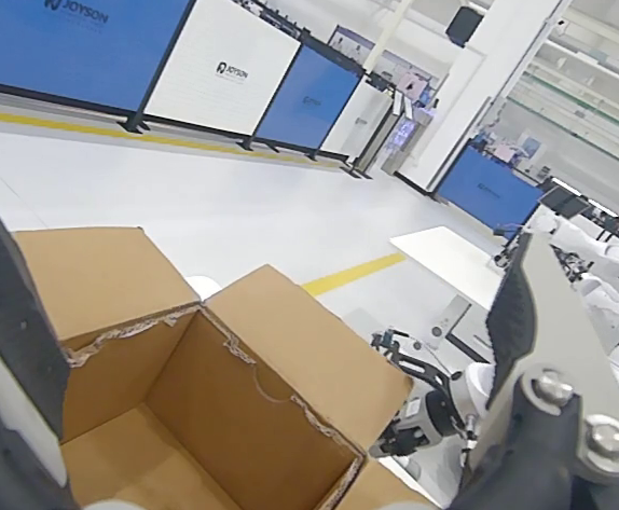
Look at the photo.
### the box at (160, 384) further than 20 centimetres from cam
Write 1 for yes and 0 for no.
1

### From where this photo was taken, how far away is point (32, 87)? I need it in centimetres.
about 263.7 centimetres

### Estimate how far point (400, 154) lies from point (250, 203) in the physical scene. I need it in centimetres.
about 441.5 centimetres

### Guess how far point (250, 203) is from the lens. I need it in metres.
about 3.470 metres

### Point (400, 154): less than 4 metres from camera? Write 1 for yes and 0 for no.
0

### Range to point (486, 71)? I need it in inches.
about 262.3 inches

